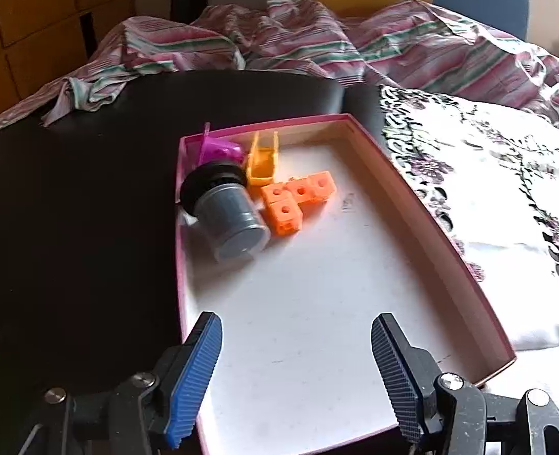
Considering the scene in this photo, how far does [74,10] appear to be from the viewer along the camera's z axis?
772mm

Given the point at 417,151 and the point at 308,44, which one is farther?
the point at 308,44

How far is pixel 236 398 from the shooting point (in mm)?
167

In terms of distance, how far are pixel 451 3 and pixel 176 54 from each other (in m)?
0.842

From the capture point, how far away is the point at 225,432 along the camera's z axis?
0.152m

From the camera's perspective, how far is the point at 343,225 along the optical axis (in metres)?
0.259

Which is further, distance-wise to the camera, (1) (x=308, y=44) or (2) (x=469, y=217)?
(1) (x=308, y=44)

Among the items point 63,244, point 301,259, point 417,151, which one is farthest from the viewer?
point 417,151

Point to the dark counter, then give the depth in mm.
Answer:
[57,204], 298 mm

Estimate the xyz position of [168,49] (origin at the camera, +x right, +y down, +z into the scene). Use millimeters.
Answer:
(-256, -403, 601)

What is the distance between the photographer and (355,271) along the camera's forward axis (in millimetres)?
227

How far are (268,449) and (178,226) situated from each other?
0.530 ft

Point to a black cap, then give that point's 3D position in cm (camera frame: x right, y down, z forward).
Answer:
(209, 180), at (-5.2, -3.5, 22.8)

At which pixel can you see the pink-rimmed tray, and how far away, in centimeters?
(432, 230), 22.4 centimeters

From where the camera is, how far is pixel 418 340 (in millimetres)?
187

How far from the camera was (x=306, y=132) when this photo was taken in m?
0.337

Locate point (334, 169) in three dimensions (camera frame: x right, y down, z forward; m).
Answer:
(0.054, -0.058, 0.309)

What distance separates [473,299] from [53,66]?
126.5 centimetres

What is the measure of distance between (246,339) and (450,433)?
0.156 m

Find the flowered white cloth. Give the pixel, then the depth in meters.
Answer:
(493, 184), 0.313 meters

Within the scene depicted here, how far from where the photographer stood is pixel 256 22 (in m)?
0.714
